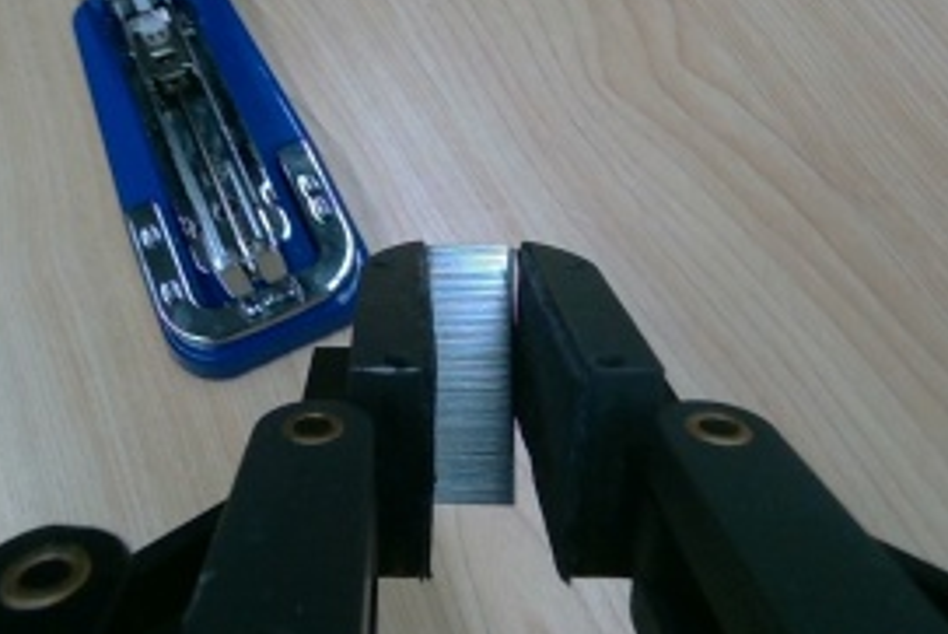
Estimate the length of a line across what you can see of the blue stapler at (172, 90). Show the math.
Actual size ≈ 5.1 cm
Edges: (98, 123), (259, 54)
Apparent size = √((259 - 98)² + (123 - 54)²) = 175 px
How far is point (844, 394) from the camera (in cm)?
18.9
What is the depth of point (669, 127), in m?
0.22
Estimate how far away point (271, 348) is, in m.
0.19
